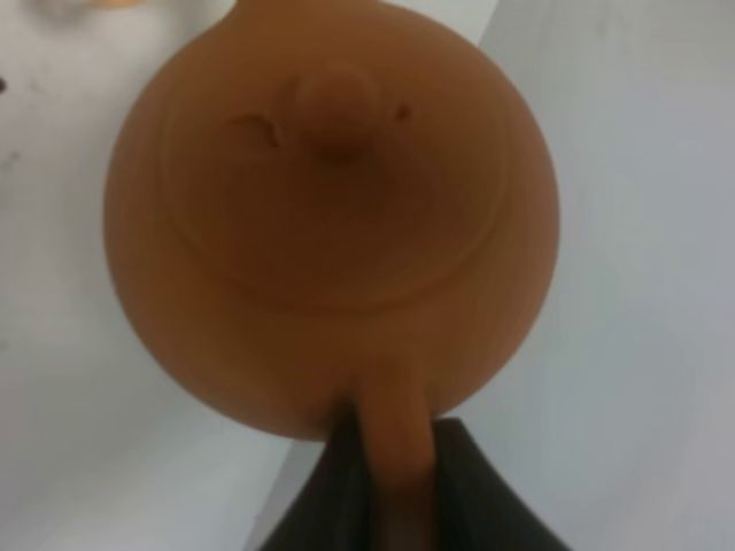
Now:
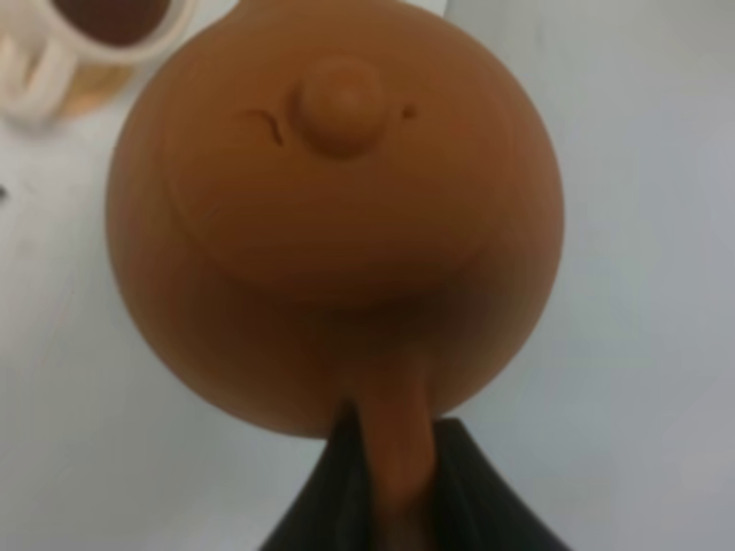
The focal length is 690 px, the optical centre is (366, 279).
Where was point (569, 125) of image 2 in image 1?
[611, 129]
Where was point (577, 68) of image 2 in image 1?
[631, 69]
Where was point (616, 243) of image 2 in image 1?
[640, 266]
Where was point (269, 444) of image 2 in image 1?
[233, 422]
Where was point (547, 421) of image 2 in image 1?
[532, 439]
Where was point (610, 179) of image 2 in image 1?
[646, 196]
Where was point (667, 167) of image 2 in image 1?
[711, 195]
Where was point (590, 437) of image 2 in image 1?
[576, 464]
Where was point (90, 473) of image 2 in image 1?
[36, 441]
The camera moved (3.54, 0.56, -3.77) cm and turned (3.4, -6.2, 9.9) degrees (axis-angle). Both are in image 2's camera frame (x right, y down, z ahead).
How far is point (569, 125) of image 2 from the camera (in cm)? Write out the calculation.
In image 1: (611, 129)
Lens distortion: small
Corrected for the turn = (611, 129) rotated by (-3.4, 6.2, -9.9) degrees = (667, 118)
Disparity in x = 667 − 569 = 98 px
Pixels from centre = 667 − 366 = 301 px
Depth = (focal length × move right − pixels from centre × move ahead) ÷ disparity = (690 × 3.54 − 301 × (-3.77)) ÷ 98 = (2442.6 − (-1134.77)) ÷ 98 = 3577.37 ÷ 98 = 36.5 cm
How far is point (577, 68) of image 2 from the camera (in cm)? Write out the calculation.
In image 1: (631, 69)
Lens distortion: small
Corrected for the turn = (631, 69) rotated by (-3.4, 6.2, -9.9) degrees = (676, 55)
Disparity in x = 676 − 577 = 99 px
Pixels from centre = 676 − 366 = 310 px
Depth = (focal length × move right − pixels from centre × move ahead) ÷ disparity = (690 × 3.54 − 310 × (-3.77)) ÷ 99 = (2442.6 − (-1168.7)) ÷ 99 = 3611.3 ÷ 99 = 36.5 cm
